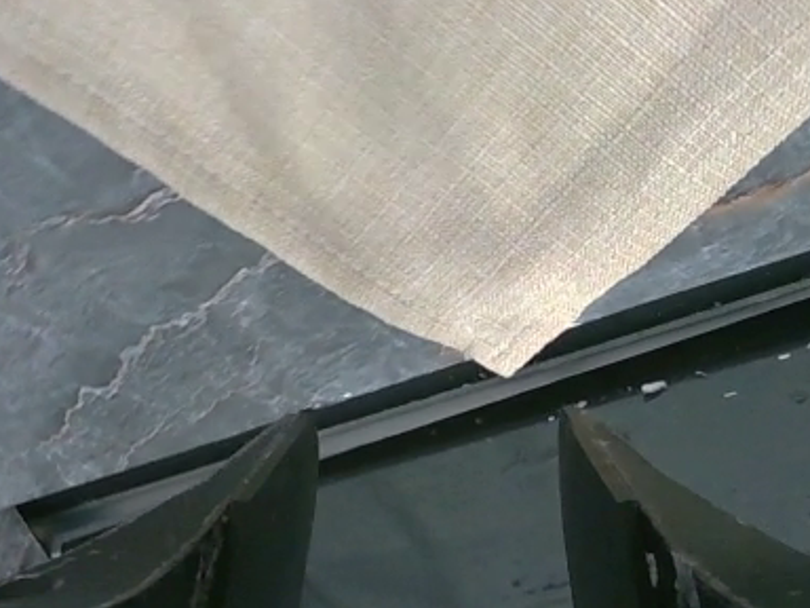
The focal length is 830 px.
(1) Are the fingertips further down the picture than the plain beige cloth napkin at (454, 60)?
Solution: Yes.
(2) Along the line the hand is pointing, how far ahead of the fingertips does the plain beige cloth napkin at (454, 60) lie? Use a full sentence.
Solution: The approach-axis offset between the TCP and the plain beige cloth napkin is 0.050 metres.
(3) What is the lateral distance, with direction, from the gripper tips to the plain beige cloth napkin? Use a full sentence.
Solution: Seen from the wrist camera, the plain beige cloth napkin is offset from the fingertips by 0.004 metres to the right.
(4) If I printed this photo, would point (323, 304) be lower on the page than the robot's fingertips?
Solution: No.
